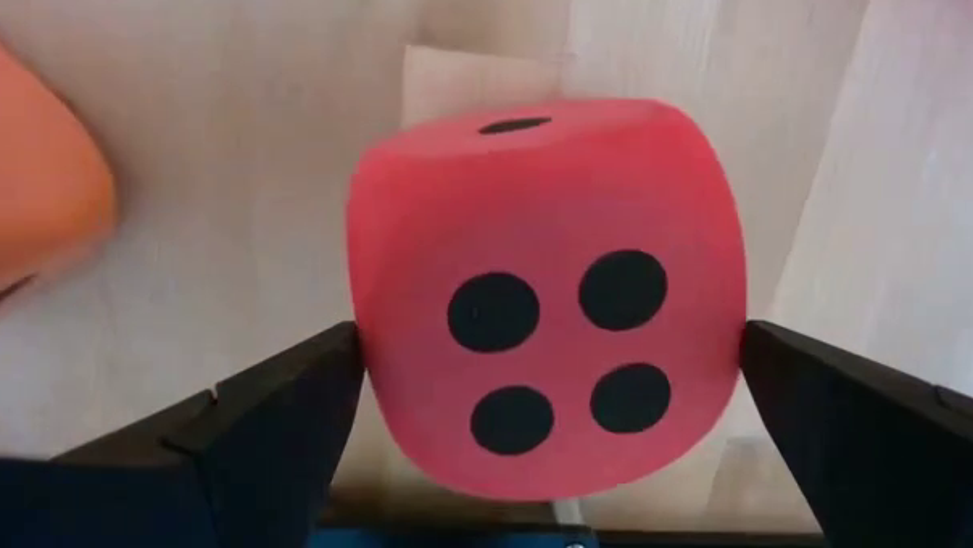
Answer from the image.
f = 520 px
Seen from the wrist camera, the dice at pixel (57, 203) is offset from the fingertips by 129 millimeters left.
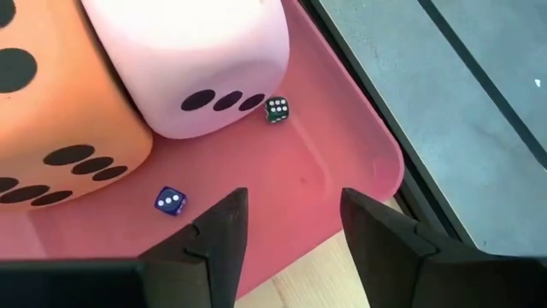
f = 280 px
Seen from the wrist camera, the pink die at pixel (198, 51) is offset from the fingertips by 42 millimeters left.
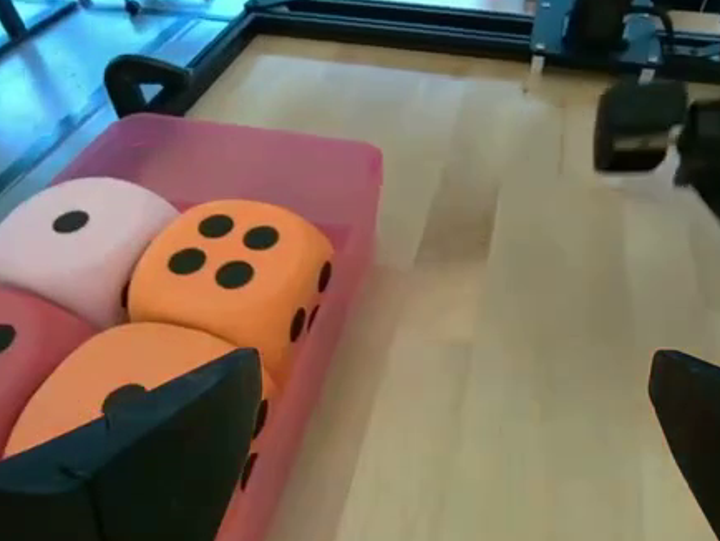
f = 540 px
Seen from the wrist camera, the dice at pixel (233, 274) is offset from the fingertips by 88 millimeters left.
